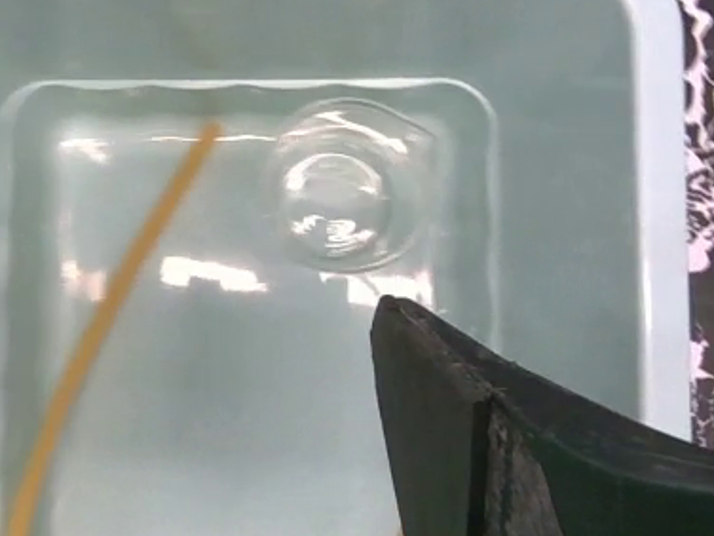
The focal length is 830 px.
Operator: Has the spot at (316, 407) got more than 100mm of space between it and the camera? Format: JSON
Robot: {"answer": true}
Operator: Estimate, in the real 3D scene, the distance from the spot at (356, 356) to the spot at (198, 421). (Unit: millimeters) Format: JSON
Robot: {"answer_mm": 69}
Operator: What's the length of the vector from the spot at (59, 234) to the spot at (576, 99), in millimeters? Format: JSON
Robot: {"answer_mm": 204}
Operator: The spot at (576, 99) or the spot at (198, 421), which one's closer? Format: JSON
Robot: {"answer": "spot at (576, 99)"}
